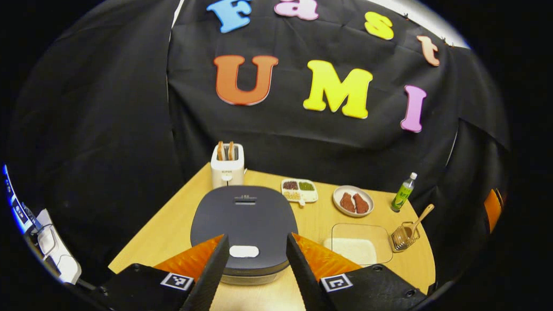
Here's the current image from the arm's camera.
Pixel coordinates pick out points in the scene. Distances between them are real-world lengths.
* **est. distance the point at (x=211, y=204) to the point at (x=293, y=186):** 0.448 m
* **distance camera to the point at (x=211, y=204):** 0.321 m
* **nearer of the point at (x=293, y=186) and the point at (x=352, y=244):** The point at (x=352, y=244)
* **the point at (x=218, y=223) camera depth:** 0.271 m
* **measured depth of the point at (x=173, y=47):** 0.622 m
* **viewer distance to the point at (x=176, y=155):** 0.904 m
